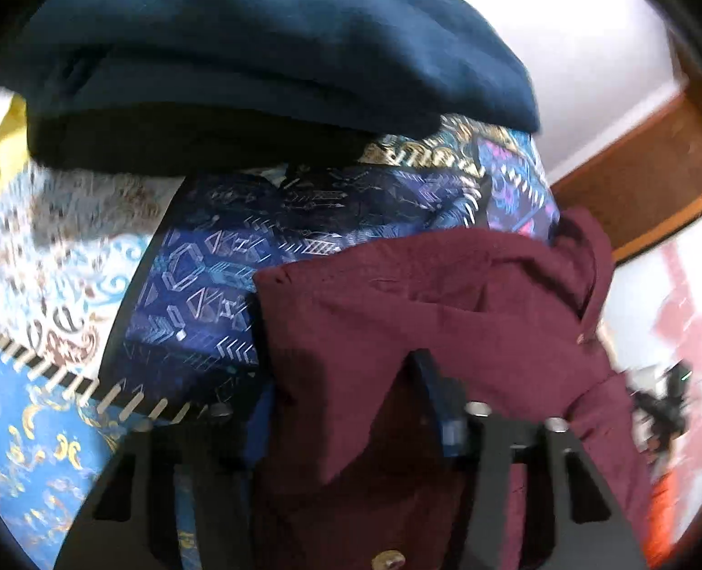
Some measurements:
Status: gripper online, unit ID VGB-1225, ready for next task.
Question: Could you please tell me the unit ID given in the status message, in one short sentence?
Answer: The unit ID is VGB-1225.

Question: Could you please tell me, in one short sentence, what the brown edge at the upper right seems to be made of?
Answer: It seems to be made of wood.

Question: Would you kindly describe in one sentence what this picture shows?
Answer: A black gripper is positioned over a maroon garment lying on a blue and white patterned cloth, with a dark blue piece of fabric at the top.

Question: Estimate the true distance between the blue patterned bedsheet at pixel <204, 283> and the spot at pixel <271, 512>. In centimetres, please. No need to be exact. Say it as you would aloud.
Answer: ten centimetres

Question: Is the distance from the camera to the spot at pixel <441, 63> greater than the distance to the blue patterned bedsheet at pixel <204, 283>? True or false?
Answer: false

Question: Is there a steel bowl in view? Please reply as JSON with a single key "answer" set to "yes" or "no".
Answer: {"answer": "no"}

